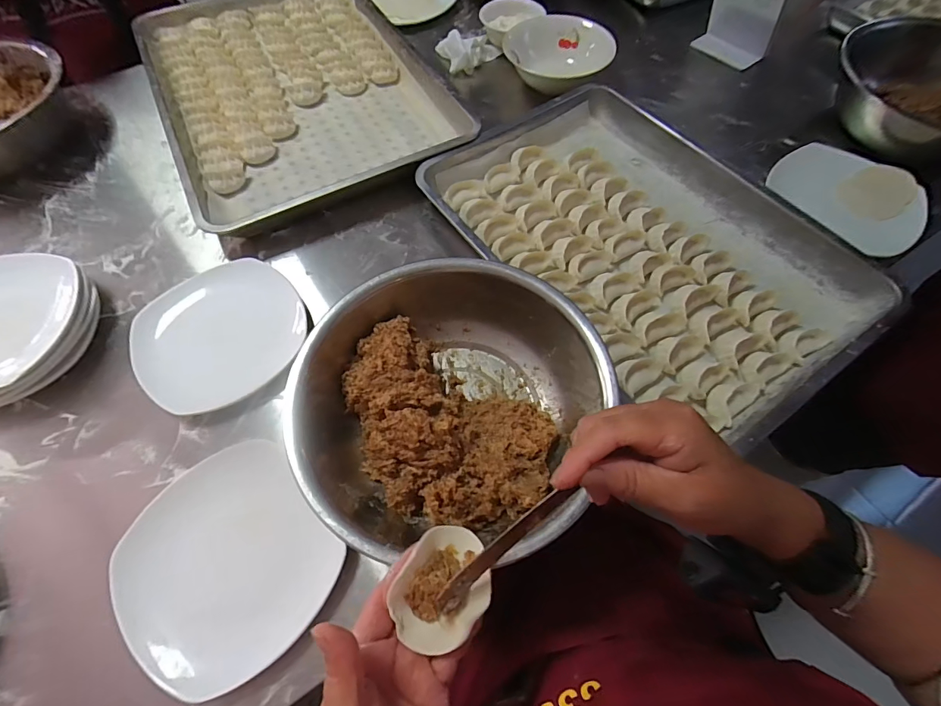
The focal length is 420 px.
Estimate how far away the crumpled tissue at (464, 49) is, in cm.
72.9
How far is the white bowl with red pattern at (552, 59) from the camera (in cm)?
69.2
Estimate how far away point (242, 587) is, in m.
0.364
